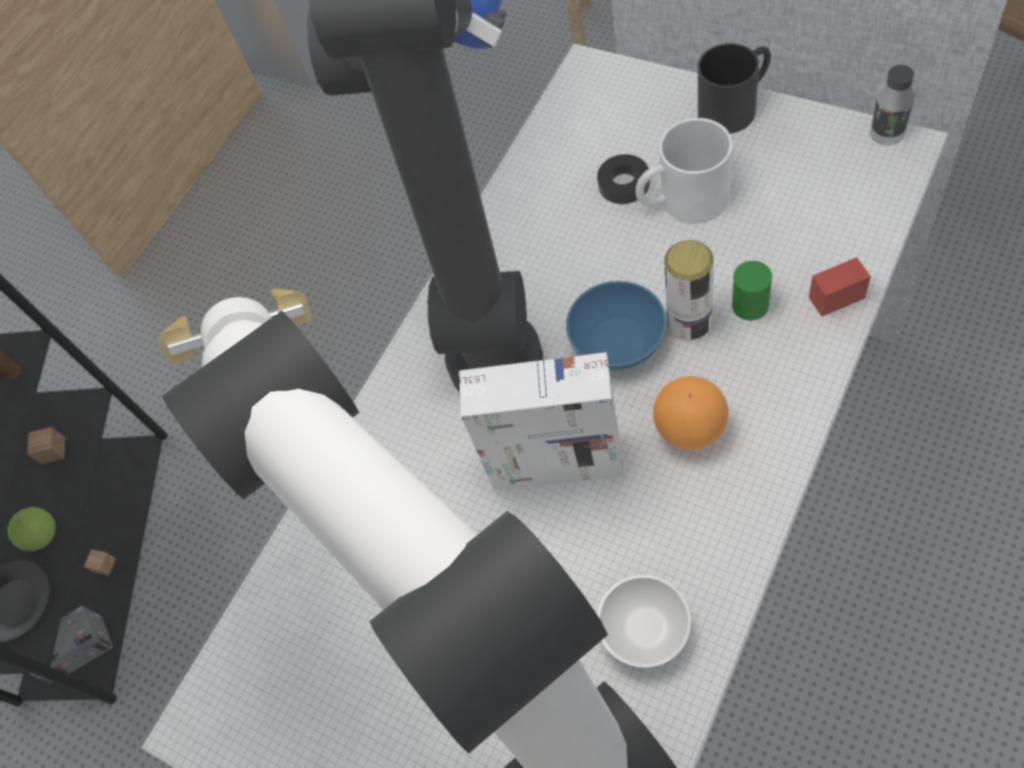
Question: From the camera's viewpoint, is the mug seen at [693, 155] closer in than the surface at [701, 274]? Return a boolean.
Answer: false

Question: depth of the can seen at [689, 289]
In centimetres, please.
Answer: 110.3 centimeters

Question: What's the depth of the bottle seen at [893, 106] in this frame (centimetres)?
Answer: 123.0 centimeters

